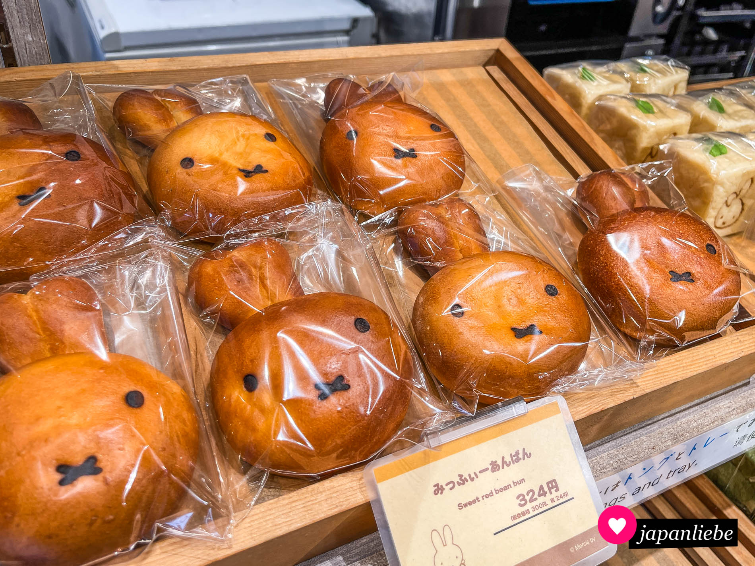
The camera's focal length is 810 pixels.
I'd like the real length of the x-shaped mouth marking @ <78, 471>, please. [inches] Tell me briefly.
around 0.7 inches
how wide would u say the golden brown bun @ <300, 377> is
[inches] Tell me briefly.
Close to 3.7 inches.
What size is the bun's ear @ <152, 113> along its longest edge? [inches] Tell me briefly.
2.1 inches.
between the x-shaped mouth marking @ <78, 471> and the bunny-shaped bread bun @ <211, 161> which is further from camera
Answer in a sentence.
The bunny-shaped bread bun is further.
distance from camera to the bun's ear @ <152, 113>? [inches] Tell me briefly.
Looks like 19.6 inches.
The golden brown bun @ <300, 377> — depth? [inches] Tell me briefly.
Somewhere near 14.5 inches.
